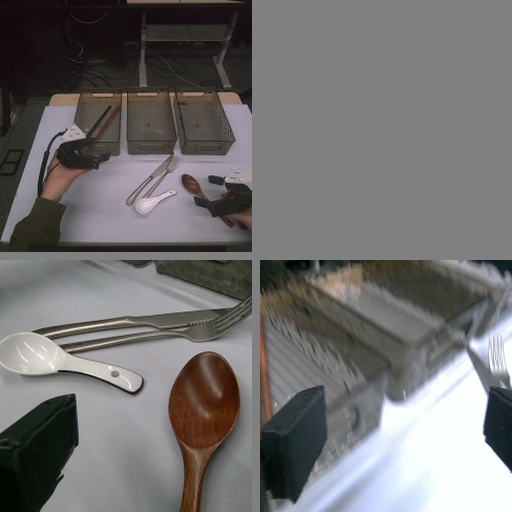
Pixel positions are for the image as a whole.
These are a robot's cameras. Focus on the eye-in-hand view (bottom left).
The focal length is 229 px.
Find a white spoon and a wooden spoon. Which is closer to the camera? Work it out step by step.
White spoon: at (30, 352), depth ≈ 19.5 cm
Wooden spoon: at (204, 397), depth ≈ 13.7 cm
Compare the depths: 13.7 < 19.5
Closer: wooden spoon
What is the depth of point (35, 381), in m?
0.191
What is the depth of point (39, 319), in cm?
26.1
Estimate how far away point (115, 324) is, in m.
0.217
